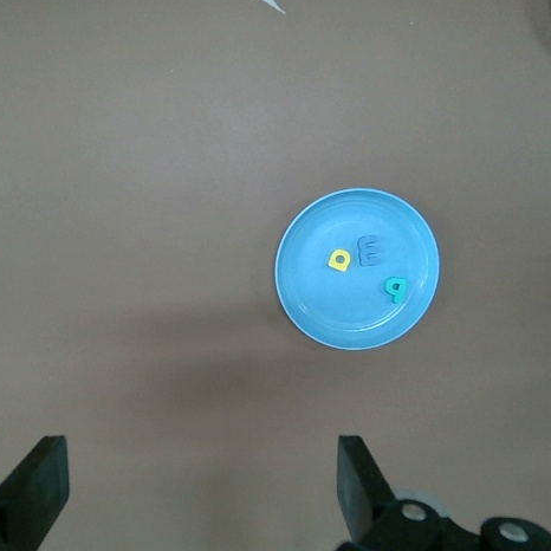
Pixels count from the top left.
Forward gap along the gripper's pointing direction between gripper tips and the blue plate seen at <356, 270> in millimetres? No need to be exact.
around 407 mm
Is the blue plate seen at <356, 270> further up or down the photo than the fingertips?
up
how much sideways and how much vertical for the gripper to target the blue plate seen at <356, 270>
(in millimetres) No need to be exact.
right by 162 mm, up by 29 mm
